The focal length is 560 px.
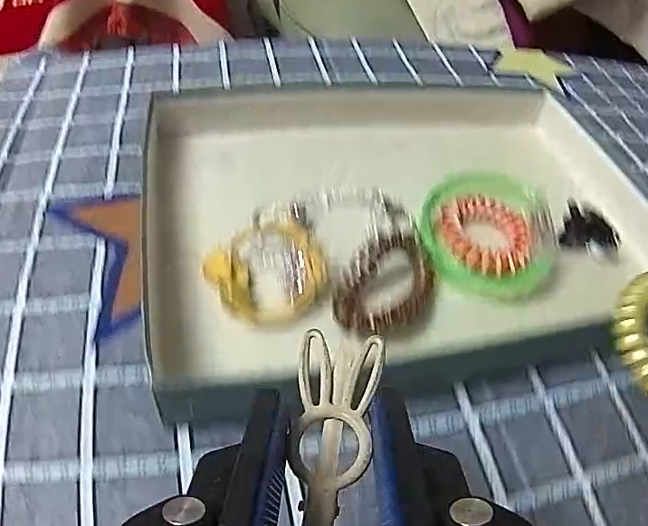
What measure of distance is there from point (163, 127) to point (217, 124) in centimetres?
3.5

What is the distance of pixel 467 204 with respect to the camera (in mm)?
305

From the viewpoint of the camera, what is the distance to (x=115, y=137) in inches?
13.59

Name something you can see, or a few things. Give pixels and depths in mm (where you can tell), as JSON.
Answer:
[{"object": "rabbit-ear clip", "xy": [334, 412], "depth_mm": 122}, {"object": "tray", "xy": [178, 368]}]

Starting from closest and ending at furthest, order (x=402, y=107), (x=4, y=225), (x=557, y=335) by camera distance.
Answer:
(x=557, y=335) < (x=4, y=225) < (x=402, y=107)

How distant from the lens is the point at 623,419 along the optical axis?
0.228 m

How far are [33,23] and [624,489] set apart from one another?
101.7 cm

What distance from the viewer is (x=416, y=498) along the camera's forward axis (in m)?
0.081

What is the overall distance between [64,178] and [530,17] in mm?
631

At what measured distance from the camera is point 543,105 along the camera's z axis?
392mm

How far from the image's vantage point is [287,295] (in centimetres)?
25.9

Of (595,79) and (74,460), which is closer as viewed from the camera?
(74,460)

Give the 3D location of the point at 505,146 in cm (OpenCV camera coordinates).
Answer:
(13.1, -8.4, 38.3)

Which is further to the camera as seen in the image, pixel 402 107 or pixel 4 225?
pixel 402 107

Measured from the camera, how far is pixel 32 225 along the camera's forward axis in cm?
28.0

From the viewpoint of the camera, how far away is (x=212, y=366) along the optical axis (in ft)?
0.757

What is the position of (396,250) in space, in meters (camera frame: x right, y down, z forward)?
(0.035, -0.006, 0.268)

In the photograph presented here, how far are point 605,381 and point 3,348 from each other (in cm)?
28.5
